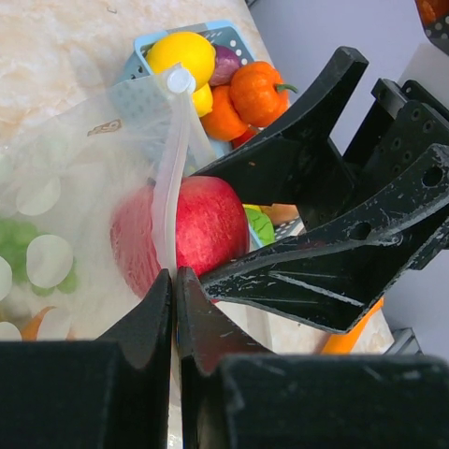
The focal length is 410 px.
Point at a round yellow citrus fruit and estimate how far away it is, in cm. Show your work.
Position in the image: (185, 49)
Edges: (154, 44), (213, 68)
Size in pixels = √((213 − 154)² + (68 − 44)²) = 64 px
True size ≈ 7.0 cm
Depth = focal length × true size / size in pixels = 410 × 7.0 / 64 = 44.8 cm
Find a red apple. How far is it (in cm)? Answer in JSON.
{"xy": [212, 234], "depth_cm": 19.3}
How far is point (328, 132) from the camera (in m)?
0.233
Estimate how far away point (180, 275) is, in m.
0.140
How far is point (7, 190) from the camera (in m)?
0.283
